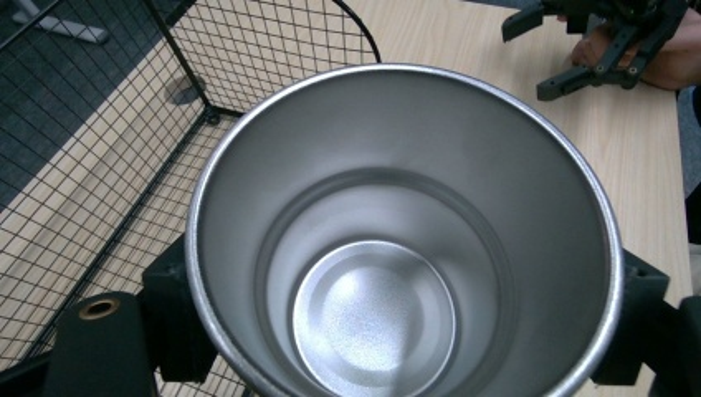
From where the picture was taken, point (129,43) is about 142.5cm away.
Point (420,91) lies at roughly 7.6cm from the camera.
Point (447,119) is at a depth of 7.9cm.
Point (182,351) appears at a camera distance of 6.7cm.
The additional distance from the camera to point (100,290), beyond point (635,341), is 24.4cm.
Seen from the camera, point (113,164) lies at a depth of 37.3cm.
